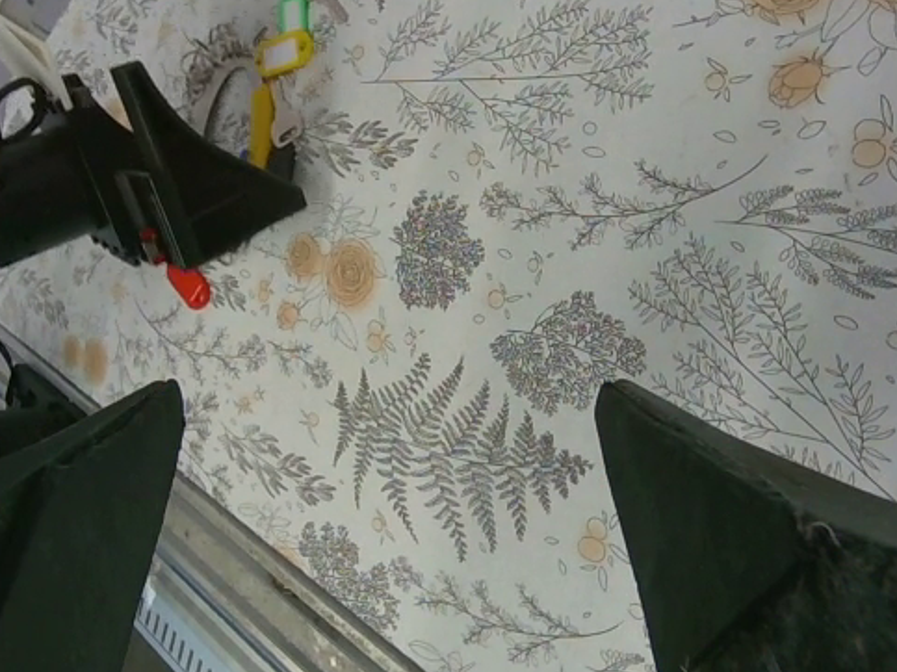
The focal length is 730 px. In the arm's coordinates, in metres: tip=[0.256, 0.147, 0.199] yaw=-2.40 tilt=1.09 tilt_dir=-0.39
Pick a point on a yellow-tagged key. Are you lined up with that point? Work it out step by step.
Yellow-tagged key: pixel (283, 54)
Spot straight below the gripper: (694, 365)
Offset right in the picture ≈ -0.237 m
Offset up in the picture ≈ 0.186 m
Picture right, in the arm's axes = (cos(yaw), sin(yaw)) = (cos(-2.40), sin(-2.40)) = (-0.737, -0.675)
Picture up, in the arm's axes = (-sin(yaw), cos(yaw)) = (0.675, -0.737)
Move = offset right × picture right + offset up × picture up = -0.237 × (-0.737, -0.675) + 0.186 × (0.675, -0.737) = (0.300, 0.023) m
New position = tip + move = (0.256, 0.147) + (0.300, 0.023) = (0.556, 0.170) m
Distance to move = √(0.300² + 0.023²) = 0.301 m
Lined up (within 0.02 m)? 0.301 ≥ 0.02, so no
